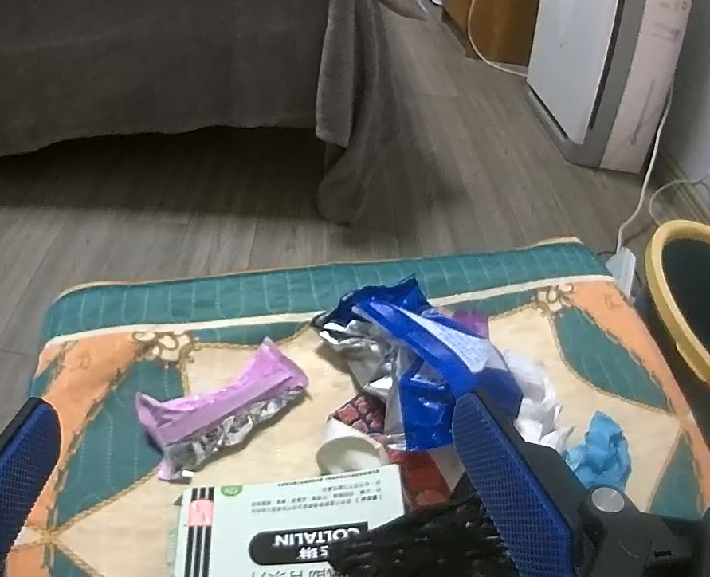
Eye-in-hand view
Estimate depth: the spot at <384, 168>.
Around 97.2 cm.
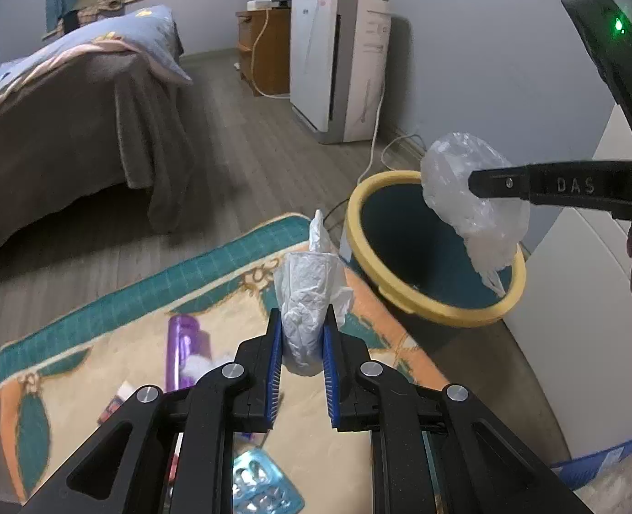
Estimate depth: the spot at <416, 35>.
Around 67.0 cm.
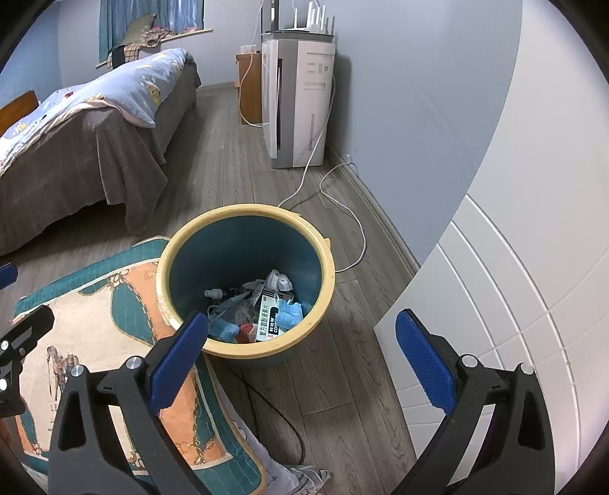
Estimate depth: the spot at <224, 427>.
Around 23.4 cm.
